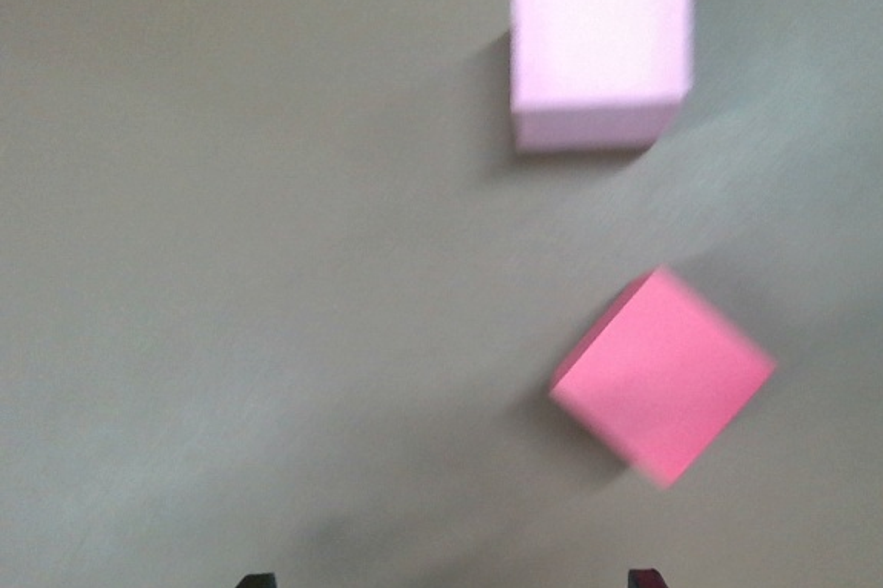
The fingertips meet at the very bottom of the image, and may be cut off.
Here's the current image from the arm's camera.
I need the distance between the fingertips and the pink cube located at (602, 60). Roughly is fine.
~0.18 meters
